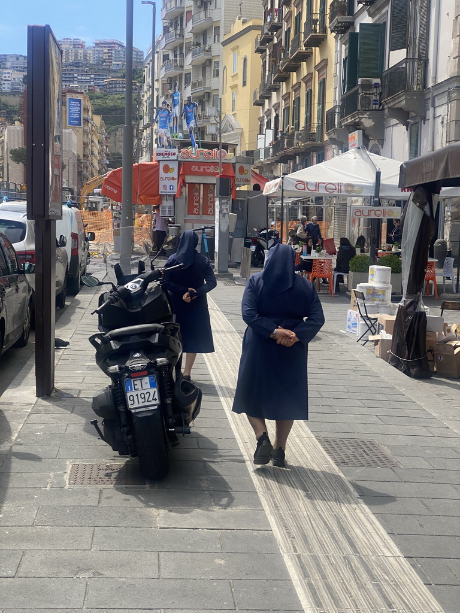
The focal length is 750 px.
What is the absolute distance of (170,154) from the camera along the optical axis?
88.1ft

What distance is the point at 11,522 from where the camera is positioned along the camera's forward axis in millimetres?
4203

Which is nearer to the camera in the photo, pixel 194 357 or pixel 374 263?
pixel 194 357

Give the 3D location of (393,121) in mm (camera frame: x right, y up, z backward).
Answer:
(5519, 6225, -25375)

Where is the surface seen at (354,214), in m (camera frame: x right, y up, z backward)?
(2.89, 2.15, -17.48)

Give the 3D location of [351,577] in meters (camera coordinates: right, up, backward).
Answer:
(0.61, -1.36, -3.77)

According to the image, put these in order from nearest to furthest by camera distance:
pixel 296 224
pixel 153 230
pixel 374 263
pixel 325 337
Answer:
pixel 325 337 < pixel 374 263 < pixel 296 224 < pixel 153 230

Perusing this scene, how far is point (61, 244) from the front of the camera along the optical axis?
1499 centimetres

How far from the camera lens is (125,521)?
4.29 meters

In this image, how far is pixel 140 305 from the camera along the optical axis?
5.41 meters

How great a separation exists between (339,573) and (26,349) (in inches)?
282

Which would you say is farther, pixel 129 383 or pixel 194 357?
pixel 194 357

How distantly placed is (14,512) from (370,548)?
203cm

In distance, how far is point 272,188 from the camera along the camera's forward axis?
17.3 meters

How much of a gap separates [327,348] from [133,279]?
17.8 ft

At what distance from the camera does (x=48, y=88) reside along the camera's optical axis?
6.67 meters

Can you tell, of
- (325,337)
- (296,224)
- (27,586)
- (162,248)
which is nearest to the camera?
(27,586)

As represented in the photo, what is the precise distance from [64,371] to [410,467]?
4.21m

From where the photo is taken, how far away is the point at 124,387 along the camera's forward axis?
4816 mm

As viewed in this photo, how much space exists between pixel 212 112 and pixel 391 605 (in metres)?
26.6

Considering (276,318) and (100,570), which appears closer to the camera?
(100,570)

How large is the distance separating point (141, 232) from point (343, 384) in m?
23.6

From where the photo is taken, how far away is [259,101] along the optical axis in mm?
50938
